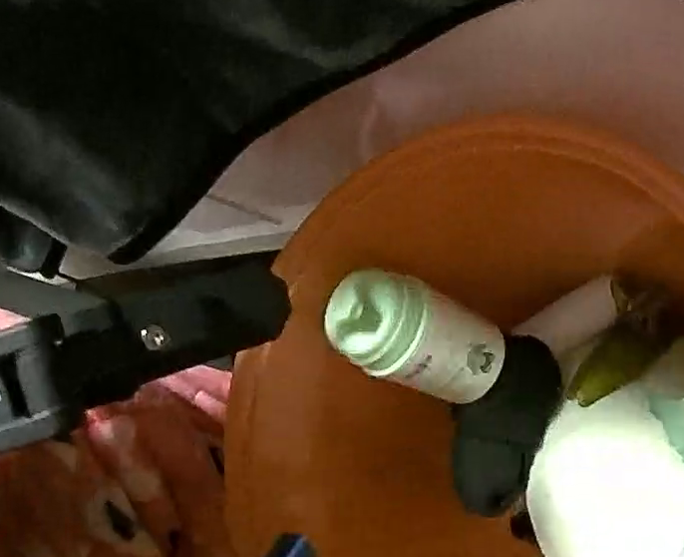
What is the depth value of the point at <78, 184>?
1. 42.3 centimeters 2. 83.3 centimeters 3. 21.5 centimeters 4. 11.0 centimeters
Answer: 3
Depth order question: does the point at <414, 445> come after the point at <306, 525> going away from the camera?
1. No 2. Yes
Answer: 2
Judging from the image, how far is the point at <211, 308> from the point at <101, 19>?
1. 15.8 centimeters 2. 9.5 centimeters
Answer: 2
